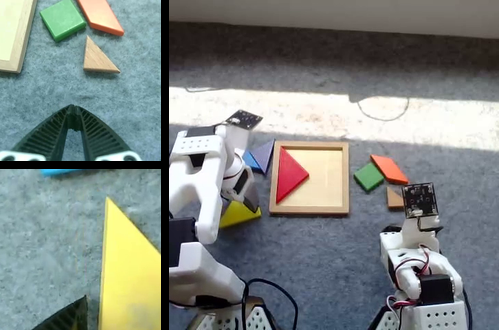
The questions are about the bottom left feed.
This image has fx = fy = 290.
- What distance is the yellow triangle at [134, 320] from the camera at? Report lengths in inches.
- 5.0 in.
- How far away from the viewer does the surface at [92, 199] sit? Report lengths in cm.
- 11.2 cm.
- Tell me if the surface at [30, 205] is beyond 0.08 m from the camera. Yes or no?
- Yes.
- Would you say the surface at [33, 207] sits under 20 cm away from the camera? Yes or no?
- Yes.
